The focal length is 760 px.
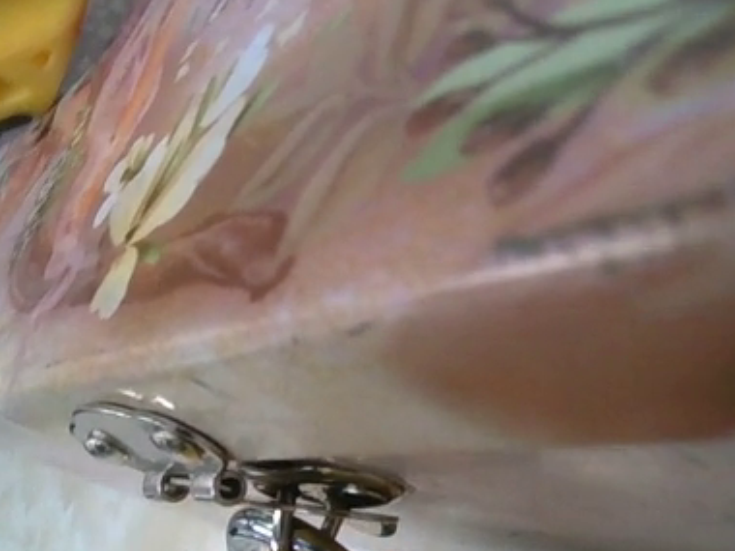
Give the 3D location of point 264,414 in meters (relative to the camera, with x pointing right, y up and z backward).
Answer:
(-0.009, -0.012, -0.063)

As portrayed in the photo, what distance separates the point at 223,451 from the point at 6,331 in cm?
3.6

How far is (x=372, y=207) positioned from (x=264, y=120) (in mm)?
24

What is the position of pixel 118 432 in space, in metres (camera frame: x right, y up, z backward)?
(-0.025, -0.016, -0.075)

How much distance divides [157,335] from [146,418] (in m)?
0.01

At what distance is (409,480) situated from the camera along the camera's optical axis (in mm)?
73

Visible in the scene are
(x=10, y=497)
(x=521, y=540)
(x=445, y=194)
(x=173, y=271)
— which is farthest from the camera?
(x=10, y=497)

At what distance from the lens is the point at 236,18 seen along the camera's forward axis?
0.09m

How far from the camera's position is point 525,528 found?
8.4cm

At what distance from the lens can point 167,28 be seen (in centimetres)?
11.3

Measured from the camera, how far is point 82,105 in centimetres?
13.6

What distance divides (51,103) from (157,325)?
0.378 ft

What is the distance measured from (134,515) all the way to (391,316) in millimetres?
212

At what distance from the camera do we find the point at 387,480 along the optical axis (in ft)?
0.24

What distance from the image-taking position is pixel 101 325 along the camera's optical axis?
0.229ft

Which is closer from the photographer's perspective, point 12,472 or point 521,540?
point 521,540

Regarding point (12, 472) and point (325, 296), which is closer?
point (325, 296)

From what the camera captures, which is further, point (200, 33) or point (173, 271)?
point (200, 33)

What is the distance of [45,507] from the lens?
0.935 ft

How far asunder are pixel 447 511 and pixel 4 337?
0.06 meters

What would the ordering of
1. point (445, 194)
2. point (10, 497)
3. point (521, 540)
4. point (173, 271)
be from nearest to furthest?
point (445, 194) → point (173, 271) → point (521, 540) → point (10, 497)

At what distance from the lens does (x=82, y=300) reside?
0.08m

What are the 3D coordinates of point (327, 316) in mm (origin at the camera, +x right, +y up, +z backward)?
(-2, -2, -45)
